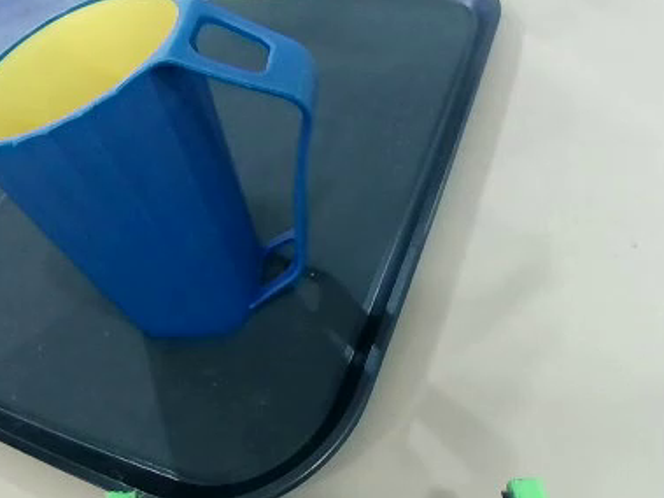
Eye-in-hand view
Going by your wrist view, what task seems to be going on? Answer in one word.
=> Manipulation
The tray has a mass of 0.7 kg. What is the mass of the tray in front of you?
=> The tray has a mass of 0.7 kg.
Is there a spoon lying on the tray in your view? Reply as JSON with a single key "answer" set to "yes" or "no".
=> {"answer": "no"}
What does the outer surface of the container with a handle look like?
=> It is a plain surface with flat, faceted panels running down its side.
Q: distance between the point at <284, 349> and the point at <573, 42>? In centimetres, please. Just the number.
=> 23.5
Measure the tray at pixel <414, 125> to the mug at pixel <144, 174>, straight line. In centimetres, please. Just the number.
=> 16.0
